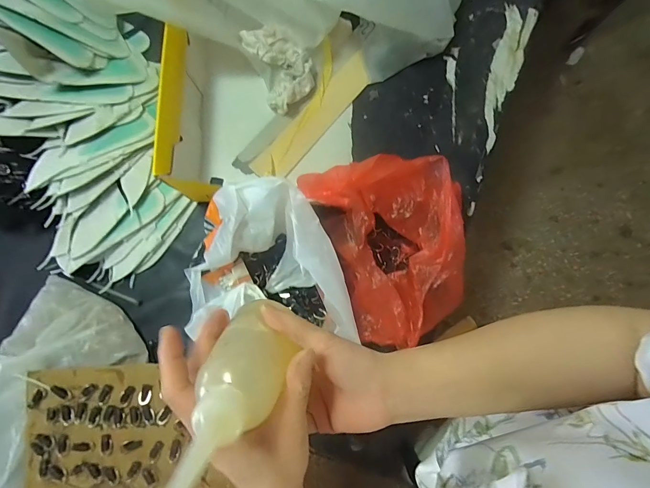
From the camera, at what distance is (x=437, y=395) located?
264 millimetres

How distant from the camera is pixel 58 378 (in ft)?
1.49

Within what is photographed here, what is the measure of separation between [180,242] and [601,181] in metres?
1.54

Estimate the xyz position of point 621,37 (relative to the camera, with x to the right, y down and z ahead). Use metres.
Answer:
(1.113, -0.776, 1.299)

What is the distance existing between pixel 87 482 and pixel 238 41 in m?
0.64

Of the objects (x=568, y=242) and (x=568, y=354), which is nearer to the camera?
(x=568, y=354)

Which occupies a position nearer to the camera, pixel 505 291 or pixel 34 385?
pixel 34 385

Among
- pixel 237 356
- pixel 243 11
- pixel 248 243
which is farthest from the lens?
pixel 243 11

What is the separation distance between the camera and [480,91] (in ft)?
1.80

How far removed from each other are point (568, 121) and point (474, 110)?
43.51 inches

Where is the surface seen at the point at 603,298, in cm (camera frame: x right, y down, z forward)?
(100.7, 19.8, 125.1)

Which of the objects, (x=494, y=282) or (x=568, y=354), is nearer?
(x=568, y=354)

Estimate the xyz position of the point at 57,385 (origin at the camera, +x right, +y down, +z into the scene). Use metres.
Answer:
(-0.348, 0.185, 0.451)

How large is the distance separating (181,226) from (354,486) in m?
0.44

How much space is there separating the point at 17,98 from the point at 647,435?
71.3 centimetres

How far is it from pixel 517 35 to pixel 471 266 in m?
0.84

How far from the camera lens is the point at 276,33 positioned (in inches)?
19.80

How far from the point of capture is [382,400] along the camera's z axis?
0.26 meters

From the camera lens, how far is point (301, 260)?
420mm

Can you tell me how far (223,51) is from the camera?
54.3 cm

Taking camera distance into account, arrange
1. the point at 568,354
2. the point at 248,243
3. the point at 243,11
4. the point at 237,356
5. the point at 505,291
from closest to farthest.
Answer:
the point at 237,356, the point at 568,354, the point at 248,243, the point at 243,11, the point at 505,291

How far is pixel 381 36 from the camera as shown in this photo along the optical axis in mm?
521

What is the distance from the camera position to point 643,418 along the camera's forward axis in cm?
19.1
